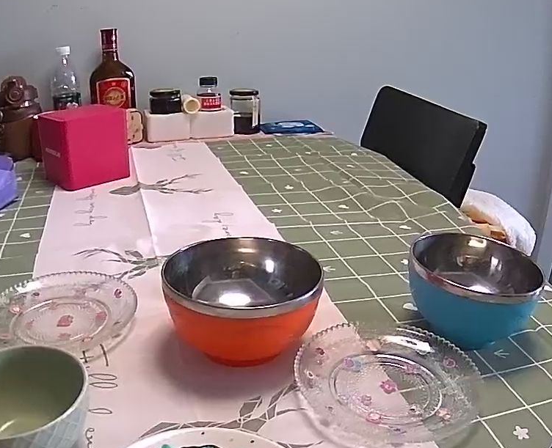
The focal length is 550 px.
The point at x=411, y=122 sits 1.04 meters from the camera.
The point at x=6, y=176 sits 0.77 meters from the camera.
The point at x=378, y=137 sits 1.15 meters from the camera.
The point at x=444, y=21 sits 1.36 meters from the camera.
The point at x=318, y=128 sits 1.28 meters from the camera.
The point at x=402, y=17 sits 1.33 meters from the camera.
